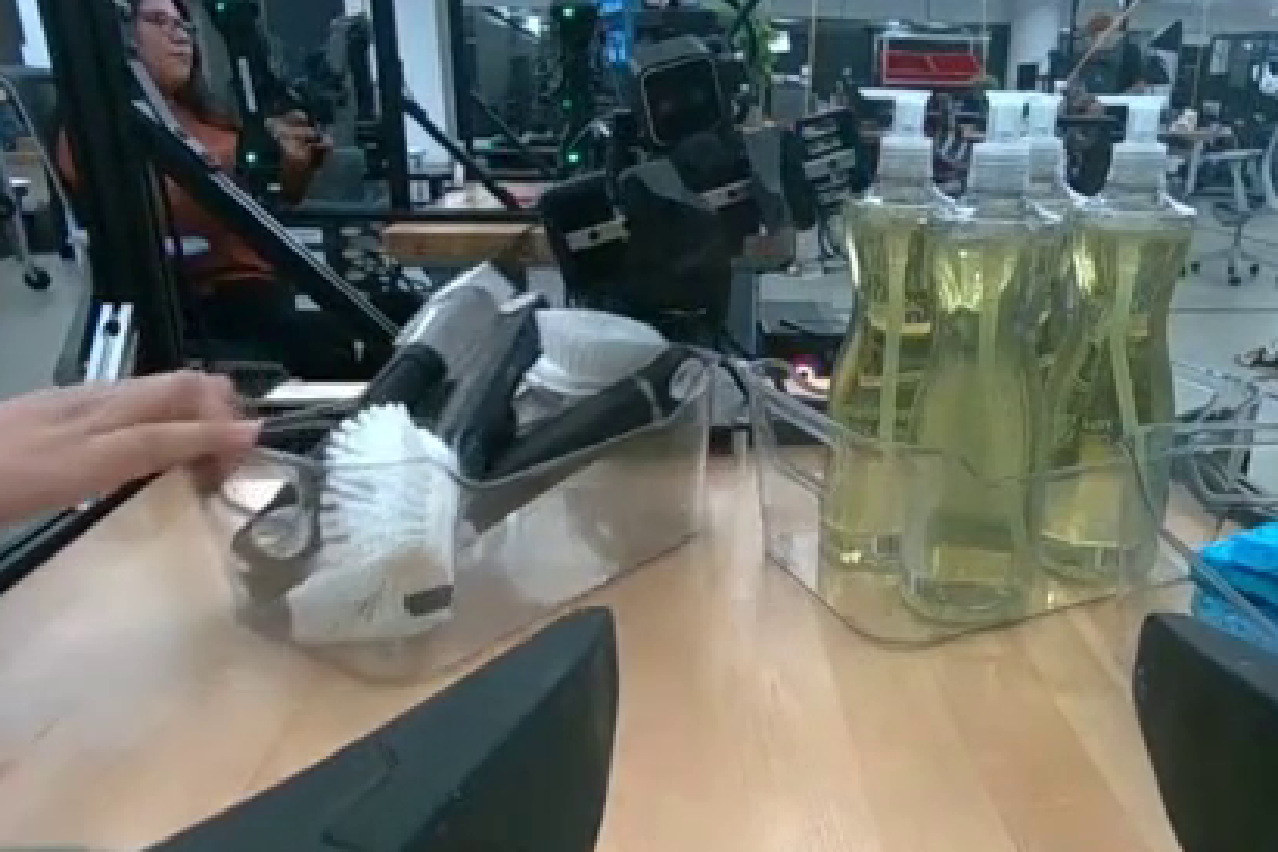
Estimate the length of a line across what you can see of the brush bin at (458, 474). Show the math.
True size ≈ 24.9 cm
Opposite edges: (232, 583), (697, 500)
Size in the image = √((697 − 232)² + (583 − 500)²) = 472 px
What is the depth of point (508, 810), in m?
0.074
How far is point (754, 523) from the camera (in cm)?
64.9
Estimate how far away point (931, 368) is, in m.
0.483
